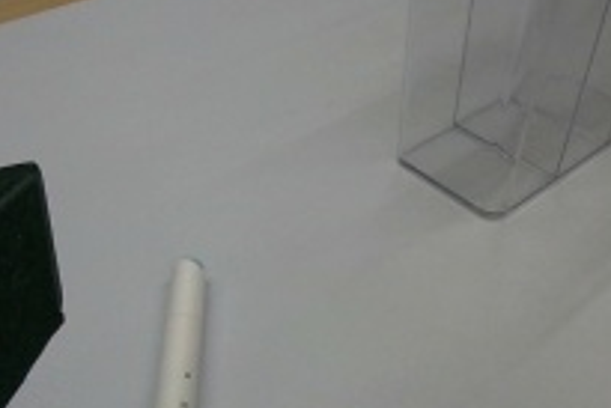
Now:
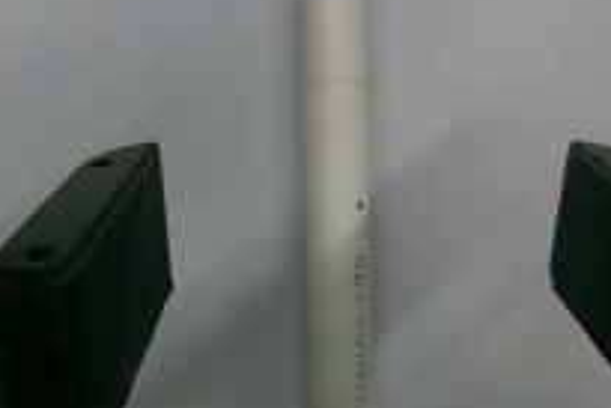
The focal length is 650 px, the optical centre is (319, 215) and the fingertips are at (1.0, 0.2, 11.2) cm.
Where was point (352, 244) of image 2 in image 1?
[179, 394]
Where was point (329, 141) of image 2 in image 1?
[172, 342]
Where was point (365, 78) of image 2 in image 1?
[200, 315]
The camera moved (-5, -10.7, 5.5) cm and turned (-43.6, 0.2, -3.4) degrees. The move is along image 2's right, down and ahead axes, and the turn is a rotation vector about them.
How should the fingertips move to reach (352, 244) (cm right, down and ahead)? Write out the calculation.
Same point in image 1: (179, 394)
Lens distortion: small
With the camera's turn undone = (179, 394) rotated by (43.6, -0.2, 3.4) degrees = (167, -144)
Shift in y = -144 - 244 = -388 px
Pixels from centre = -144 - 215 = -359 px
Depth = (focal length * move down - pixels from centre * move ahead) / shift = (650 * (-10.7) - (-359) * 5.5) / (-388) = (-6955 - (-1974.5)) / (-388) = -4980.5 / (-388) = 12.8 cm
Right of the camera = (x - centre x) * depth / focal length = (352 - 319) * 12.8 / 650 = 0.6 cm
Down from the camera = (y - centre y) * depth / focal length = (244 - 215) * 12.8 / 650 = 0.6 cm
Offset = (right, down, depth) - fingertips = (0.6, 0.6, 12.8) - (1.0, 0.2, 11.2) = (-0.4, 0.4, 1.6) cm
Between the fingers? maybe
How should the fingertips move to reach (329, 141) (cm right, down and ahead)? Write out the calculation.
Same point in image 1: (172, 342)
Lens distortion: small
With the camera's turn undone = (172, 342) rotated by (43.6, -0.2, 3.4) degrees = (153, -212)
Shift in y = -212 - 141 = -353 px
Pixels from centre = -212 - 215 = -427 px
Depth = (focal length * move down - pixels from centre * move ahead) / shift = (650 * (-10.7) - (-427) * 5.5) / (-353) = (-6955 - (-2348.5)) / (-353) = -4606.5 / (-353) = 13.0 cm
Right of the camera = (x - centre x) * depth / focal length = (329 - 319) * 13.0 / 650 = 0.2 cm
Down from the camera = (y - centre y) * depth / focal length = (141 - 215) * 13.0 / 650 = -1.5 cm
Offset = (right, down, depth) - fingertips = (0.2, -1.5, 13.0) - (1.0, 0.2, 11.2) = (-0.8, -1.7, 1.8) cm
Between the fingers? no
